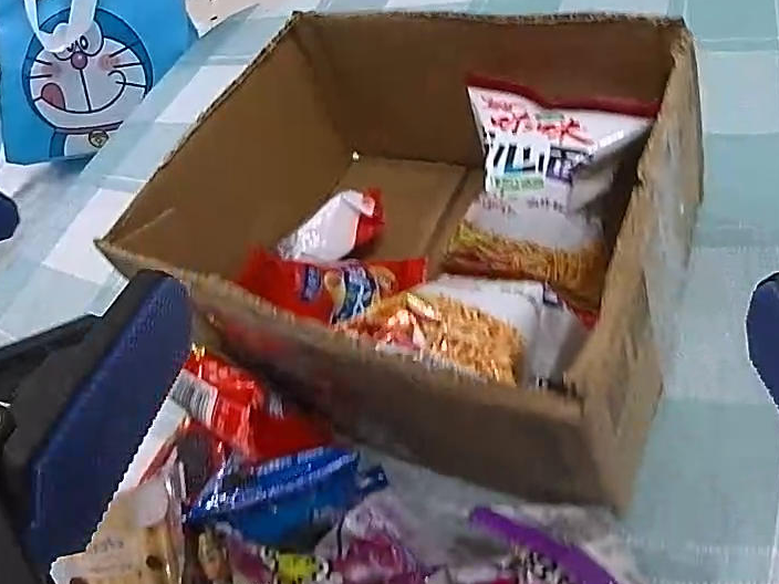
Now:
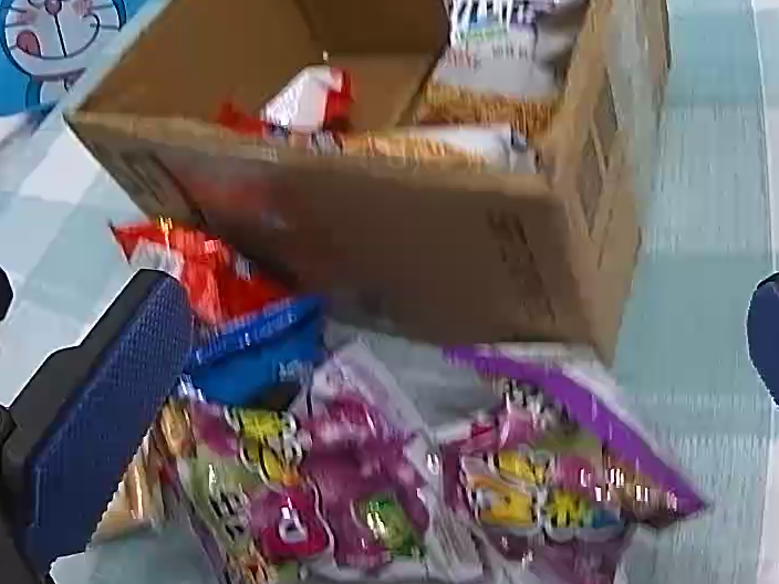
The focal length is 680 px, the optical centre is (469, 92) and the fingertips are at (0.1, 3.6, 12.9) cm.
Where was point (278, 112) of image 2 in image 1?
[308, 238]
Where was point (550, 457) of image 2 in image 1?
out of view
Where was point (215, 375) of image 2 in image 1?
[250, 517]
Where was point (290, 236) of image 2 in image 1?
[323, 388]
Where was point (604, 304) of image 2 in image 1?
[622, 469]
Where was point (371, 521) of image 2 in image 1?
out of view
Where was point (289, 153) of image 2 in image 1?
[326, 341]
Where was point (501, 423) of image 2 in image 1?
out of view
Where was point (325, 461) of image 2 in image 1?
out of view
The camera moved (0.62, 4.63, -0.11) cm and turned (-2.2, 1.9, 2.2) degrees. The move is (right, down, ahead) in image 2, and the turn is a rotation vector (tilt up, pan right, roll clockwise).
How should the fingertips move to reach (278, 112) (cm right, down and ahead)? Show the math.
Same point in image 1: (308, 238)
Lens distortion: small
With the camera's turn undone = (308, 238) rotated by (2.2, -1.9, -2.2) degrees = (291, 218)
Parallax in y = 218 - 112 = 106 px
Pixels from centre = 218 - 92 = 126 px
Depth = (focal length × move down - pixels from centre × move ahead) / parallax = (680 × 4.63 - 126 × (-0.11)) / 106 = (3148.4 - (-13.86)) / 106 = 3162.26 / 106 = 29.8 cm
Right of the camera ≈ -8.6 cm
Down from the camera ≈ 0.9 cm
From the fingertips = (right, down, depth) - fingertips = (-8.6, 0.9, 29.8) - (0.1, 3.6, 12.9) = (-8.7, -2.7, 16.9) cm
Between the fingers? no
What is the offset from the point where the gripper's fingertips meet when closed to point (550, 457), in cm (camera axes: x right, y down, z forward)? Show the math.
Same point in image 1: out of view, so can't triangulate
Depth by eye ≈ 14.4 cm
Right of the camera ≈ 1.9 cm
Down from the camera ≈ 8.7 cm
From the fingertips = (right, down, depth) - fingertips = (1.9, 8.7, 14.4) - (0.1, 3.6, 12.9) = (1.8, 5.1, 1.5) cm
Between the fingers? no
